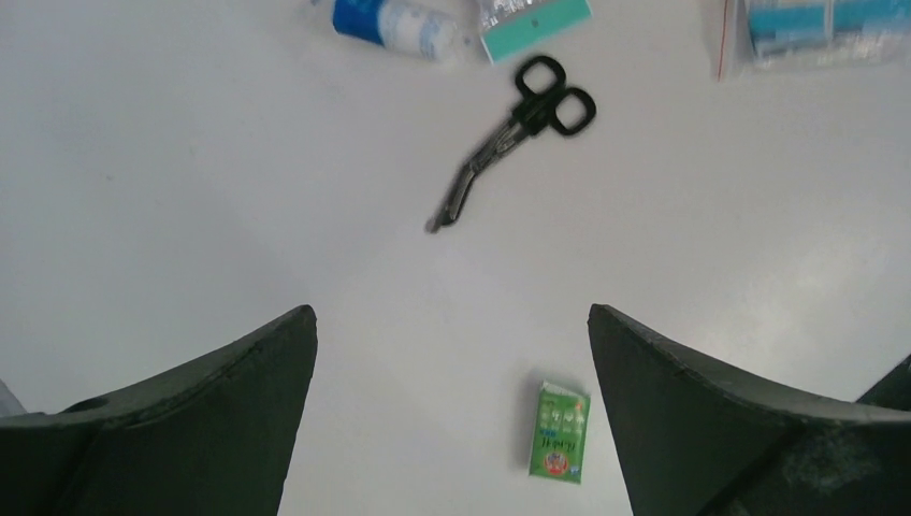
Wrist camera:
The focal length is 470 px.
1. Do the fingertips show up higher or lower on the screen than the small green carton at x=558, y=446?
Higher
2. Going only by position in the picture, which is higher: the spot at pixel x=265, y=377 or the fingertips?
The fingertips
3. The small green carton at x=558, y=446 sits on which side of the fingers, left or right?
Right
